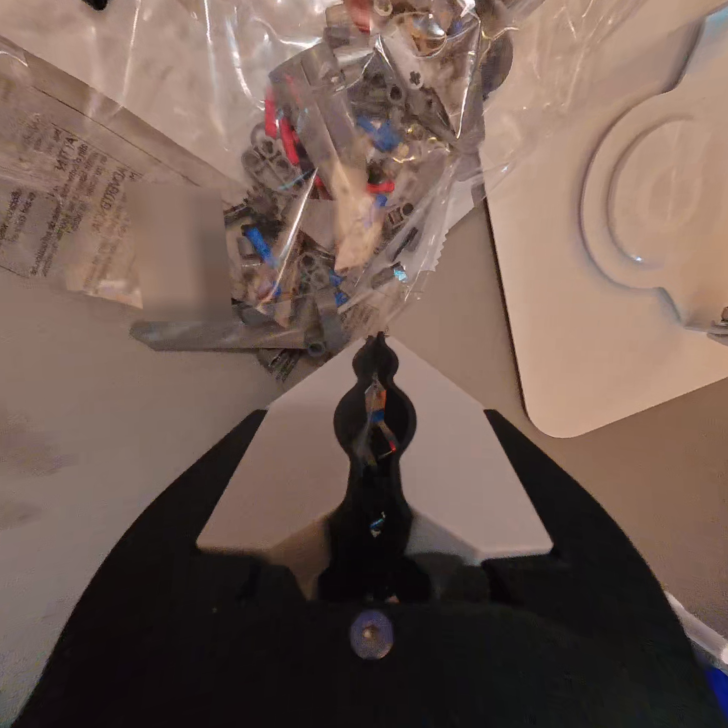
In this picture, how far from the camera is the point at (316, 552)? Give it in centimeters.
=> about 6.8 centimeters
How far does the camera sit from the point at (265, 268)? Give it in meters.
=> about 0.158 meters
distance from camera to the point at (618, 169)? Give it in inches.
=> about 6.6 inches
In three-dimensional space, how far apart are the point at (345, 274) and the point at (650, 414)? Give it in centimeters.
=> about 20.1 centimeters
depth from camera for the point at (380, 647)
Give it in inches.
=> about 2.0 inches
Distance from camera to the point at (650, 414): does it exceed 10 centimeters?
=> yes
